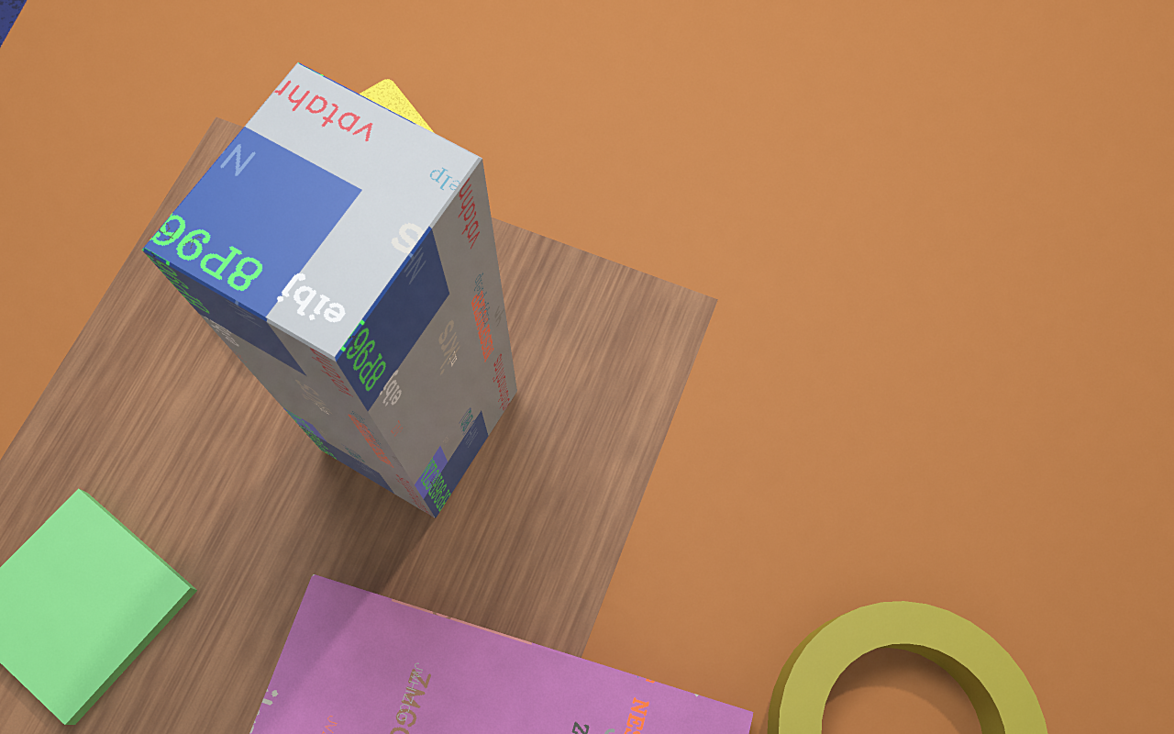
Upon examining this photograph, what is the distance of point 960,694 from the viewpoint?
425 millimetres

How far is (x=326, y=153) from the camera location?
0.903 feet

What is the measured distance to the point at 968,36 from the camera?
0.548 m

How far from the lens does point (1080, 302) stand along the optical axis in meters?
0.492

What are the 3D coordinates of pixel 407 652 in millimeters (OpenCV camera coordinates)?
(-76, 121, 411)

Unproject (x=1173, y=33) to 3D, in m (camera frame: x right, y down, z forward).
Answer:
(0.333, -0.189, 0.552)

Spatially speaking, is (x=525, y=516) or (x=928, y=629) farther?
(x=525, y=516)

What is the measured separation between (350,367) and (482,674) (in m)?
0.194

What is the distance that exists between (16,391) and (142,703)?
0.163 m

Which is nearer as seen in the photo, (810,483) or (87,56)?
(810,483)

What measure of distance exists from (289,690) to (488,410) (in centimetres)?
14.3

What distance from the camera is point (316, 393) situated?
1.038 ft

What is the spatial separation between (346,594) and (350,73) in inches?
11.14

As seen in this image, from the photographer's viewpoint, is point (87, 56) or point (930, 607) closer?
point (930, 607)

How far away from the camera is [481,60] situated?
0.536 m

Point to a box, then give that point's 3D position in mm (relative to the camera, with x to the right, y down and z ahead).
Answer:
[353,282], at (-63, -23, 261)

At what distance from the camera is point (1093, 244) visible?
19.83 inches

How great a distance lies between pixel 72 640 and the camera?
417 mm
